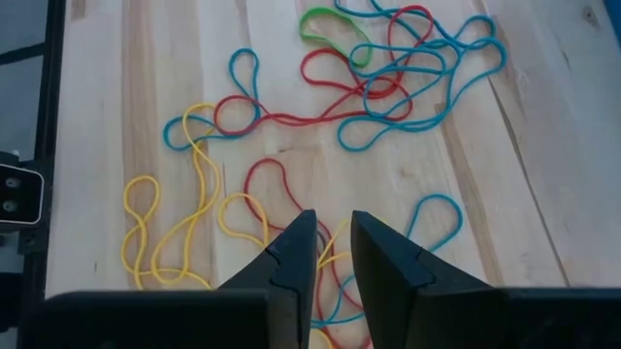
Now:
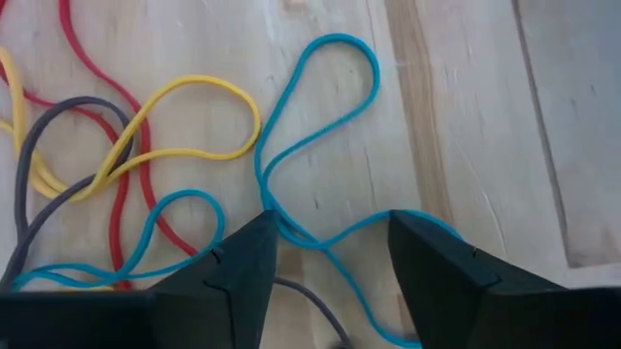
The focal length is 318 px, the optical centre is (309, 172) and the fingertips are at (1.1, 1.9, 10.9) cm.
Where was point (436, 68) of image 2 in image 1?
[485, 206]
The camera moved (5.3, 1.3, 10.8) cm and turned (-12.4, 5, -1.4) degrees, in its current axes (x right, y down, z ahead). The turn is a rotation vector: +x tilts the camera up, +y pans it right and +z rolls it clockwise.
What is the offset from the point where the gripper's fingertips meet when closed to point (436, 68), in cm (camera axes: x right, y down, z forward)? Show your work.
Same point in image 1: (485, 206)
Lens distortion: small
With the camera's turn undone = (485, 206) rotated by (12.4, -5, 1.4) degrees = (450, 141)
Parallax in y = 141 − 68 = 73 px
Pixels from centre = 141 − 172 = -31 px
Depth = (focal length × move down − pixels from centre × move ahead) / parallax = (318 × 1.3 − (-31) × 10.8) / 73 = (413.4 − (-334.8)) / 73 = 748.2 / 73 = 10.2 cm
Right of the camera = (x − centre x) × depth / focal length = (436 − 309) × 10.2 / 318 = 4.1 cm
Down from the camera = (y − centre y) × depth / focal length = (68 − 172) × 10.2 / 318 = -3.3 cm
Offset = (right, down, depth) − fingertips = (4.1, -3.3, 10.2) − (1.1, 1.9, 10.9) = (3.0, -5.2, -0.7) cm
Would closing now pinch that exact spot? no
